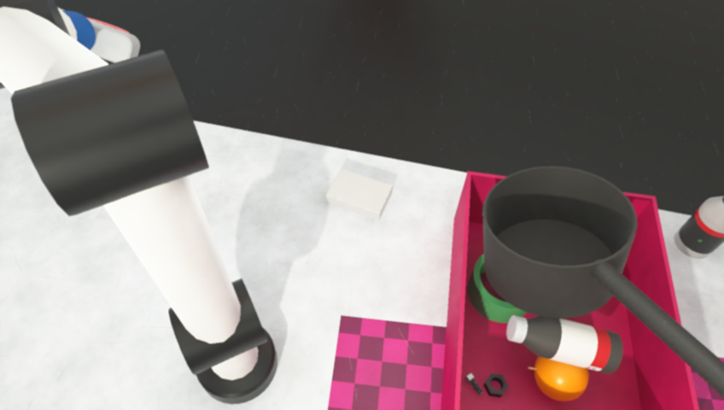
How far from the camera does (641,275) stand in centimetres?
73.0

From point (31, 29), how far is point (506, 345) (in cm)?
64.2

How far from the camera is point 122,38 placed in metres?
0.600

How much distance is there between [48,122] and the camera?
28.1 cm

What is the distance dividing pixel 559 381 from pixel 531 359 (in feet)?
0.248

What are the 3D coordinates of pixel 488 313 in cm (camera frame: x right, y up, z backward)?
(17.6, -15.0, -73.5)

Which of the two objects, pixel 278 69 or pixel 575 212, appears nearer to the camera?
pixel 575 212

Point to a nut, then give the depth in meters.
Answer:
(500, 381), 0.689 meters

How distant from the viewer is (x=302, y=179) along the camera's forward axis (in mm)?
891

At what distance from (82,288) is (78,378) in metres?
0.135

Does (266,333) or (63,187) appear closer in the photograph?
(63,187)

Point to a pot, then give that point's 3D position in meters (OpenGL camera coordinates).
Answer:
(575, 235), at (0.285, -0.041, -0.709)

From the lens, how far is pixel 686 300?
0.775 m

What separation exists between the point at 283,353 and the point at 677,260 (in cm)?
61.0

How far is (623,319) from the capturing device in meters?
0.752

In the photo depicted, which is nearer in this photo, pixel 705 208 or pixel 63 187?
pixel 63 187

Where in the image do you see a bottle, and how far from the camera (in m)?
(568, 342), 0.610 m

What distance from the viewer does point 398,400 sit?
684 millimetres

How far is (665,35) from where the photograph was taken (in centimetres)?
224.8

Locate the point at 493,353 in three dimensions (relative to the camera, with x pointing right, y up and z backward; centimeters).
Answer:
(17.8, -20.2, -71.9)
